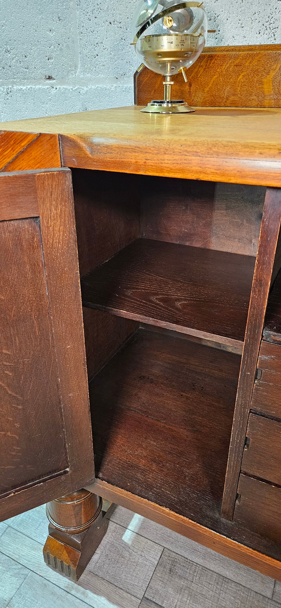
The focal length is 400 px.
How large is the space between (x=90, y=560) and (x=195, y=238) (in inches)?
35.8

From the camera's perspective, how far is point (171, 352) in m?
1.25

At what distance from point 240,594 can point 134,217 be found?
1.00 metres

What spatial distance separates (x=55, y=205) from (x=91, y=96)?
0.79m

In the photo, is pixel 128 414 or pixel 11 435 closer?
pixel 11 435

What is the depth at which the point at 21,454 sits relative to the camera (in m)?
0.73

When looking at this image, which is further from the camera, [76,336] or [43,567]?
[43,567]

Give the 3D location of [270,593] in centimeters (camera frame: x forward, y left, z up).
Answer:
(99, -32, -72)

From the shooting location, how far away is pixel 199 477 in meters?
0.88

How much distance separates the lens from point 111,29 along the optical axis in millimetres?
1117

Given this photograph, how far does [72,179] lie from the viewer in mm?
856

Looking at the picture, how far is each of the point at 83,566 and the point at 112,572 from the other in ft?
0.26

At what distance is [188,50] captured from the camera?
2.54 feet

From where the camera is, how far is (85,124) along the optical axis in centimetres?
70

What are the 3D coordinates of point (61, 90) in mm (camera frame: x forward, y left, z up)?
(1179, 233, 632)

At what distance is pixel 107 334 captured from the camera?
1.17 m

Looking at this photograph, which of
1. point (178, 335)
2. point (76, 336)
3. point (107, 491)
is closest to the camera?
point (76, 336)

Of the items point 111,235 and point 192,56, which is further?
point 111,235

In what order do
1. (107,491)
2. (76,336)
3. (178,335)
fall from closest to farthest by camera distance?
(76,336) < (107,491) < (178,335)

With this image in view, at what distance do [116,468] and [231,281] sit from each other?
49cm

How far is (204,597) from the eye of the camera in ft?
3.20

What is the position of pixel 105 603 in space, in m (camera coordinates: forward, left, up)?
(0.98, 0.09, -0.73)

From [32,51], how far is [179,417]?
106 centimetres
